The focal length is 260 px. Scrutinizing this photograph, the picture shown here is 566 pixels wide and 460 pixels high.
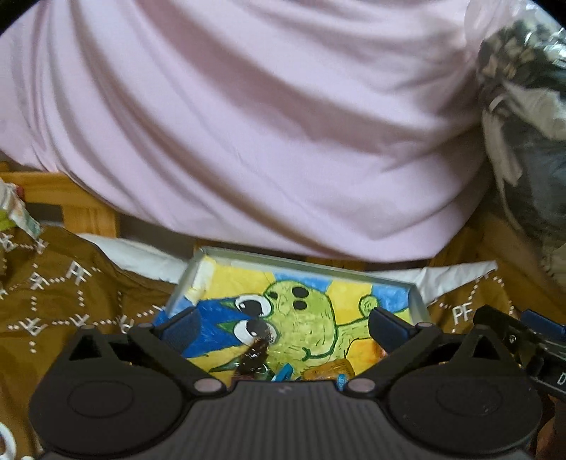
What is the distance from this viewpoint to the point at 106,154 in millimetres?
303

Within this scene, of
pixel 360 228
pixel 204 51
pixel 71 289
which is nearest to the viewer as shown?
pixel 71 289

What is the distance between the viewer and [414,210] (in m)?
0.424

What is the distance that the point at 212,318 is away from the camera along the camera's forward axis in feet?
1.098

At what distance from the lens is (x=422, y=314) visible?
351 mm

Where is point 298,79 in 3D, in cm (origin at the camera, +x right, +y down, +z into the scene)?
(1.7, -23.4, 31.7)

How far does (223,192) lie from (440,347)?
32.8 cm

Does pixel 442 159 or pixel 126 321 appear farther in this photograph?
pixel 442 159

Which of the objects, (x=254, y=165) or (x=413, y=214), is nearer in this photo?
(x=254, y=165)

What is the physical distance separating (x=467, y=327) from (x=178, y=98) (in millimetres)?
521

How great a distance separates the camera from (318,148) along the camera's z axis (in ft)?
1.282

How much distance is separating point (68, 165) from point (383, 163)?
1.759 feet

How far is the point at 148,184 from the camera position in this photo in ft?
1.100

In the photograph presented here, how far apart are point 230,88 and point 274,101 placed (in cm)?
6.8

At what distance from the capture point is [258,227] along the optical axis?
0.385 metres

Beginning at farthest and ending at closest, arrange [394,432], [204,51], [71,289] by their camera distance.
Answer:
[204,51]
[71,289]
[394,432]

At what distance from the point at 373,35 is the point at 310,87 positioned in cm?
17.3

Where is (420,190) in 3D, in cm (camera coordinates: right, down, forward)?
(24.6, -10.1, 42.9)

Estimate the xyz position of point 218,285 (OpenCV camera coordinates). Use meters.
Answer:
(-0.101, 0.060, 0.384)

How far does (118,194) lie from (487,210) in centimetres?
71.9

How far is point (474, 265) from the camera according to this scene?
37.3 cm

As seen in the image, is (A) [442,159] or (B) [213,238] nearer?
(B) [213,238]

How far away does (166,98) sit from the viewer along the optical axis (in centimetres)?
28.5
